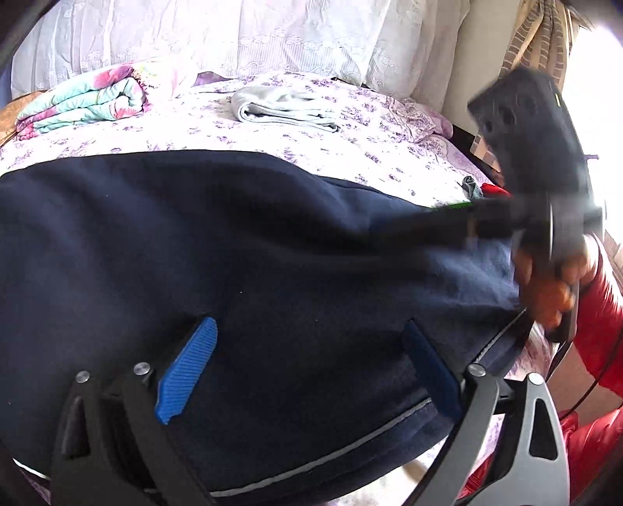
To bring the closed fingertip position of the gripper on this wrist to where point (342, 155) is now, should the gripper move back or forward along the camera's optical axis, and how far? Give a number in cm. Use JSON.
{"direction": "forward", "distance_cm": 22.1}

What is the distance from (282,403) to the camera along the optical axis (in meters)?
0.091

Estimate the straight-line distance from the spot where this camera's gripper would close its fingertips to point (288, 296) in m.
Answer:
0.020

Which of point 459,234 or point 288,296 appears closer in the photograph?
point 459,234

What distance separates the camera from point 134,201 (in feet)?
0.363

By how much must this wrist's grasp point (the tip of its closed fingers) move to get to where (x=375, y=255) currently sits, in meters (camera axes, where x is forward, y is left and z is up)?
(0.012, -0.041, 0.035)

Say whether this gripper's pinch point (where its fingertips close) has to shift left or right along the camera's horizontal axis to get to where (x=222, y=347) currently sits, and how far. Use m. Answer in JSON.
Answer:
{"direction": "left", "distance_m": 0.041}

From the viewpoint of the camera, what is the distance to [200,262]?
117 mm

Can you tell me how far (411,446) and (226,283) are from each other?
127mm

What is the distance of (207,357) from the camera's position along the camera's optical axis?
3.67 inches

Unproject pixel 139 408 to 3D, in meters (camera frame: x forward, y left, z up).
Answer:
(0.047, 0.051, -0.046)

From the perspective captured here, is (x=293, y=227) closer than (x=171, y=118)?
Yes

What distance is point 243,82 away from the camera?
592 millimetres

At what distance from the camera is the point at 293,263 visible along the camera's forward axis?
0.429ft

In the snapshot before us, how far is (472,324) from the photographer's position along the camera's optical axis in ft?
0.422

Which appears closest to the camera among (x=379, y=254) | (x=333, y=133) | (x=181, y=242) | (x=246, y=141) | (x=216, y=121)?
(x=181, y=242)

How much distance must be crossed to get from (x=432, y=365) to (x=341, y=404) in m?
0.044

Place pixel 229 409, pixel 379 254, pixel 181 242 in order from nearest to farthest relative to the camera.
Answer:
pixel 229 409
pixel 181 242
pixel 379 254

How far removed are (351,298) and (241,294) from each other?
0.058 metres

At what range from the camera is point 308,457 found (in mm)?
75

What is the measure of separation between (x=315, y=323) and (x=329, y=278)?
0.027 m

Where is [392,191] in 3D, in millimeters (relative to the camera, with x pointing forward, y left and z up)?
(304, -113, 87)

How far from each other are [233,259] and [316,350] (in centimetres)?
6.4

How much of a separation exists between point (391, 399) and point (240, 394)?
71mm

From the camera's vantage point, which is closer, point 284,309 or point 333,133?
point 284,309

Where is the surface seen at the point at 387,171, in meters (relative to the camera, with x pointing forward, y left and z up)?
(0.378, -0.133, 0.145)

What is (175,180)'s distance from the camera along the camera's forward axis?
4.86 inches
